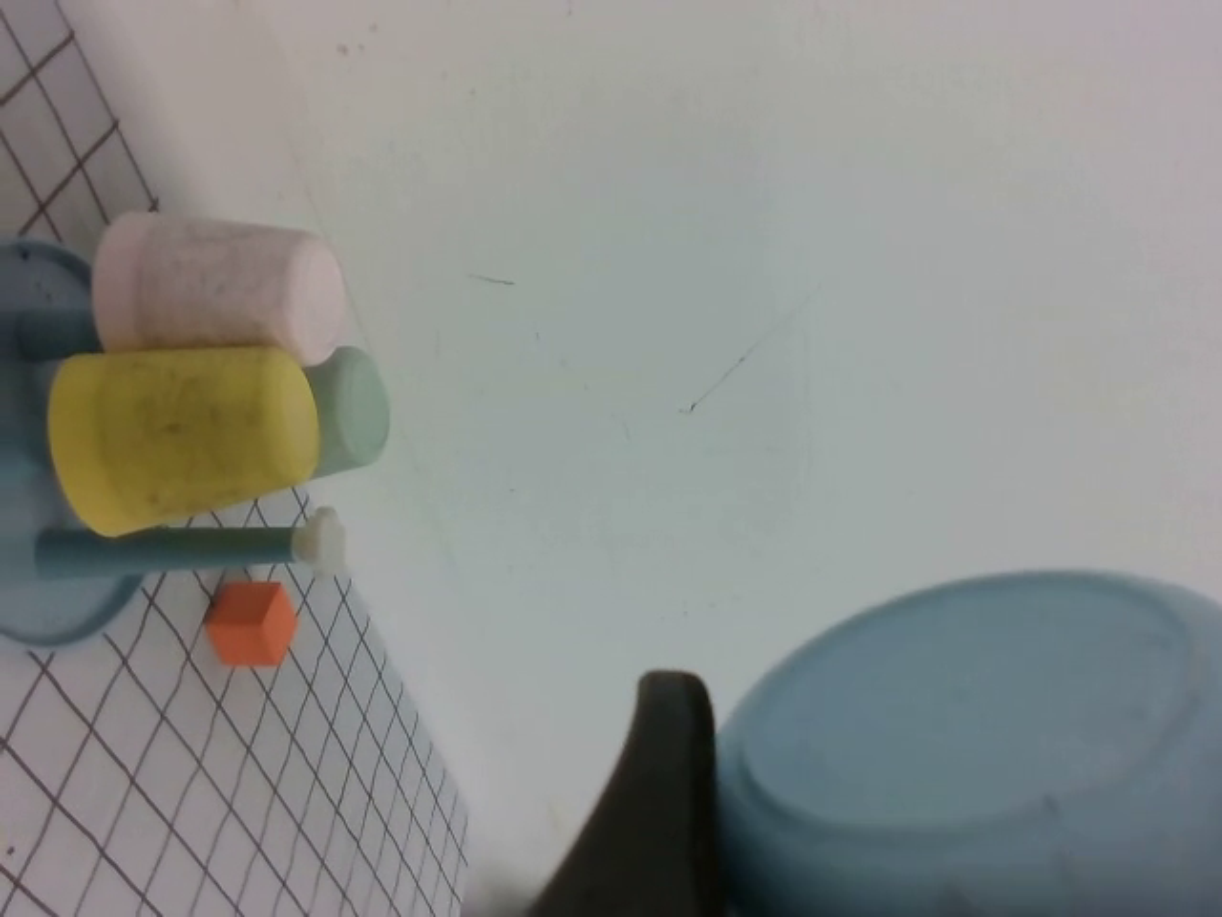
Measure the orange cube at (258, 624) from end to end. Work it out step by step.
Actual size ≈ 5.4 cm
Endpoints: (205, 624), (294, 624)
Size in pixels = 294 - 205 = 89 px
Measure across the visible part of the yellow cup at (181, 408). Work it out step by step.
Actual size ≈ 7.2 cm
Endpoints: (177, 350), (190, 514)
Size in pixels = √((190 - 177)² + (514 - 350)²) = 165 px
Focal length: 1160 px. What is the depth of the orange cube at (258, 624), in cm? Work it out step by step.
Distance from the camera = focal length × actual size / size in pixels = 1160 × 5.4 / 89 = 70.4 cm
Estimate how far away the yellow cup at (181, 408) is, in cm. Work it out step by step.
Distance from the camera = focal length × actual size / size in pixels = 1160 × 7.2 / 165 = 50.6 cm
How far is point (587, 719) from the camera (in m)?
1.010
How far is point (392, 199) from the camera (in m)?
0.713
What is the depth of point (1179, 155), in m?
0.636
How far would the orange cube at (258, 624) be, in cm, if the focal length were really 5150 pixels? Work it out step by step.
Distance from the camera = focal length × actual size / size in pixels = 5150 × 5.4 / 89 = 312.5 cm
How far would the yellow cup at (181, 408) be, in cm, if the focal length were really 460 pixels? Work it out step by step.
Distance from the camera = focal length × actual size / size in pixels = 460 × 7.2 / 165 = 20.1 cm
